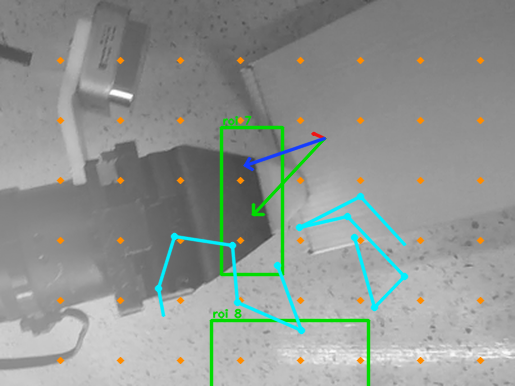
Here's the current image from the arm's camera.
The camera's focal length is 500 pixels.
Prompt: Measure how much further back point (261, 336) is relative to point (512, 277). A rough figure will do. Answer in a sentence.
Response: The front-to-back separation from point (512, 277) back to point (261, 336) is 0.08 meters.

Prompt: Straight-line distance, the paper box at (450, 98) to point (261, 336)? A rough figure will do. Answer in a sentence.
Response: The Euclidean distance from the paper box at (450, 98) to point (261, 336) measures 0.20 meters.

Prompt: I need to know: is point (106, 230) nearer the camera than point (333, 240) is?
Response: Yes

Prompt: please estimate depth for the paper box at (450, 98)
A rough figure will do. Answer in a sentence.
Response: From the viewpoint of this photo, the paper box at (450, 98) is 0.21 meters away.

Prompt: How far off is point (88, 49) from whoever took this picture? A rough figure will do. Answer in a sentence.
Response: Point (88, 49) has a depth from the camera of 0.21 meters.

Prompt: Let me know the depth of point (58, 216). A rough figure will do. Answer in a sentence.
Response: The camera sees point (58, 216) at a depth of 0.21 meters.

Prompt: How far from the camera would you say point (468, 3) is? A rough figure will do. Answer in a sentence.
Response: Point (468, 3) has a depth from the camera of 0.20 meters.

